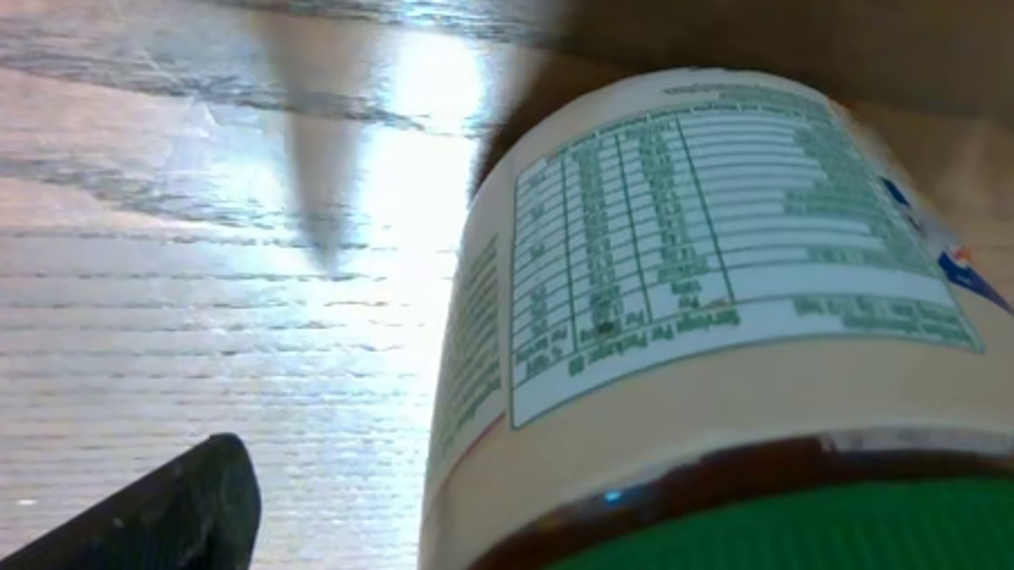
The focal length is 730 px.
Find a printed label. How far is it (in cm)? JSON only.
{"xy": [715, 235], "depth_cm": 6.6}
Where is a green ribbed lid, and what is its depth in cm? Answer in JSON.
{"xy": [956, 548], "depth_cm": 4.5}
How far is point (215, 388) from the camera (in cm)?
12.7
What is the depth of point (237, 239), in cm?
10.8
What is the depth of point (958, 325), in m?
0.062
